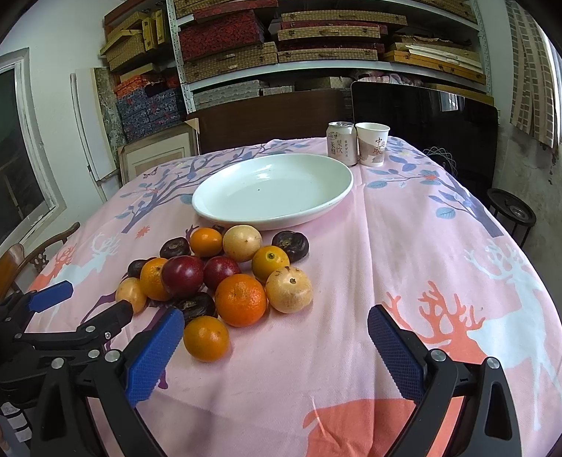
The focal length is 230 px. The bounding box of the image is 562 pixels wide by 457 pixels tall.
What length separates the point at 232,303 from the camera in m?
0.171

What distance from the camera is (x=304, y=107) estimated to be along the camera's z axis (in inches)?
42.67

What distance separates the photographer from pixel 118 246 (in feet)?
1.076

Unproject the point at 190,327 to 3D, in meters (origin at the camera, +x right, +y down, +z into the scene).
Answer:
(-0.070, 0.076, 0.154)

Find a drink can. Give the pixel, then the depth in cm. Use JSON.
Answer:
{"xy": [341, 143], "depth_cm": 42.7}

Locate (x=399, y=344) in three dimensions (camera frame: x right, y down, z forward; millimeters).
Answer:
(47, 45, 72)

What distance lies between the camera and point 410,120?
94.2cm

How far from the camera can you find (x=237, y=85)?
1.099 meters

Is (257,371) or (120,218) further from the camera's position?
(120,218)

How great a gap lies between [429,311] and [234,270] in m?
0.189

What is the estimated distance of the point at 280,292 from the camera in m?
0.181

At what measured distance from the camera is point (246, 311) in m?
0.171

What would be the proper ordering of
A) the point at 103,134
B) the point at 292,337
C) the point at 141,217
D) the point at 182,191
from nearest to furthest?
the point at 292,337 → the point at 141,217 → the point at 182,191 → the point at 103,134

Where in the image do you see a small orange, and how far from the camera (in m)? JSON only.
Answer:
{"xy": [206, 338], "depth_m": 0.148}

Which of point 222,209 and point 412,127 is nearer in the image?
point 222,209

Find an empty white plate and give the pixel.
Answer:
(216, 209)

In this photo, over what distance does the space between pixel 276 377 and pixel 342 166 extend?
13.10 inches

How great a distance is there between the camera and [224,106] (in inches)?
44.36

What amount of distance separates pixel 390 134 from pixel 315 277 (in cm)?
109.0

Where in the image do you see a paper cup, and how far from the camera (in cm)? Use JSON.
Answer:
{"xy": [372, 143], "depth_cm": 40.7}

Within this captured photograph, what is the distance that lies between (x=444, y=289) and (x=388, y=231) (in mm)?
105
